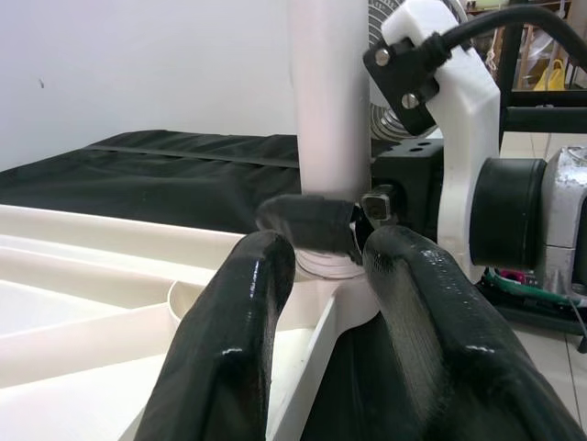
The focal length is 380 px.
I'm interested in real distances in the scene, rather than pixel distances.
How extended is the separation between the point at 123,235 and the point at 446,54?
207mm

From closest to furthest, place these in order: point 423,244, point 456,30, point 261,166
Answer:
point 423,244, point 456,30, point 261,166

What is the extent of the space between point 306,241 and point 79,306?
159 mm

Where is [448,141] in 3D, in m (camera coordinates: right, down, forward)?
(0.051, -0.027, 0.125)

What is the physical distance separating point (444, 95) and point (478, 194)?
38 mm

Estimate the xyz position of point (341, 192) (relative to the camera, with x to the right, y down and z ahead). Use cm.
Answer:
(1.9, -1.2, 16.6)

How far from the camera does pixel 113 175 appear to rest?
447 mm

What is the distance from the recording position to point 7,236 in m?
0.280

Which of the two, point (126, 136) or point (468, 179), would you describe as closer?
point (468, 179)

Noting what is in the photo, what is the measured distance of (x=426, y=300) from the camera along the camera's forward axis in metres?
0.063

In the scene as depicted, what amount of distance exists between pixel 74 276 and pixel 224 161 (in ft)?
0.838

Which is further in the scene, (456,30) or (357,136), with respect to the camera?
(357,136)

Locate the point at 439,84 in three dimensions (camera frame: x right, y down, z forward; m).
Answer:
(0.045, -0.043, 0.118)

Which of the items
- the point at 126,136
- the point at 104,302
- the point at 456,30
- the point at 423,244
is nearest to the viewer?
the point at 423,244

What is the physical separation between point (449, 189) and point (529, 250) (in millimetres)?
36

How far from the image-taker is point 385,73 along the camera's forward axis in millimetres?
124

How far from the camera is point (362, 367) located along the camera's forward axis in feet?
0.593

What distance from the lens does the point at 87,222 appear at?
24.3 centimetres

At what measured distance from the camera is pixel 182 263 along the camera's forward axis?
0.727ft

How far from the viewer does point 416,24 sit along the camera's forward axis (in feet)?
0.374

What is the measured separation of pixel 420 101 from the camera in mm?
123

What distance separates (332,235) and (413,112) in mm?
55

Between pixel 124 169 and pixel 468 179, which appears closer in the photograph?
pixel 468 179
